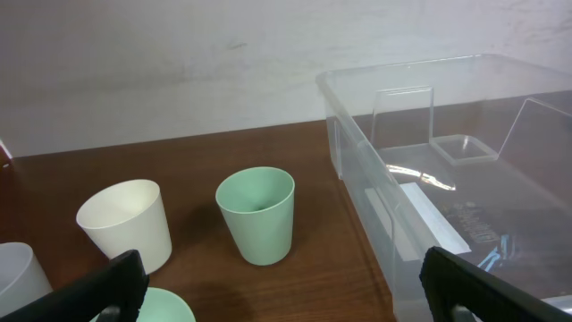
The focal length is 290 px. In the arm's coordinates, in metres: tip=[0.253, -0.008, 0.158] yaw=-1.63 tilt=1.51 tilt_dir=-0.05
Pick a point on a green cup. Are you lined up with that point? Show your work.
Green cup: at (255, 192)
Spot straight below the gripper: below the picture
Offset right in the picture ≈ -0.046 m
Offset up in the picture ≈ 0.204 m
Picture right, in the arm's axes = (cos(yaw), sin(yaw)) = (cos(-1.63), sin(-1.63)) = (-0.059, -0.998)
Picture up, in the arm's axes = (-sin(yaw), cos(yaw)) = (0.998, -0.059)
Move = offset right × picture right + offset up × picture up = -0.046 × (-0.059, -0.998) + 0.204 × (0.998, -0.059) = (0.206, 0.034) m
Goal = tip + move = (0.253, -0.008) + (0.206, 0.034) = (0.459, 0.026) m
Distance to move = √(0.206² + 0.034²) = 0.209 m
Lined up (within 0.02 m)? 0.209 ≥ 0.02, so no
